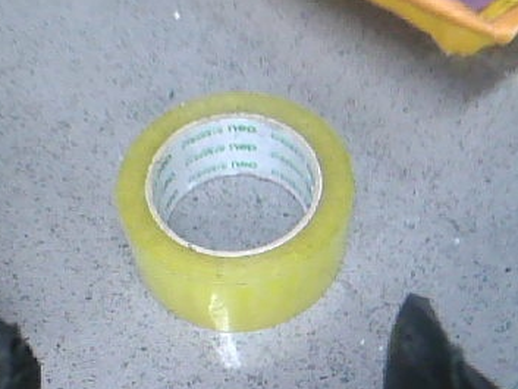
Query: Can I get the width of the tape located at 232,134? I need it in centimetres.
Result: The tape located at 232,134: about 10 centimetres.
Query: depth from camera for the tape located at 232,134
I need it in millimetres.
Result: The camera is 365 millimetres from the tape located at 232,134.
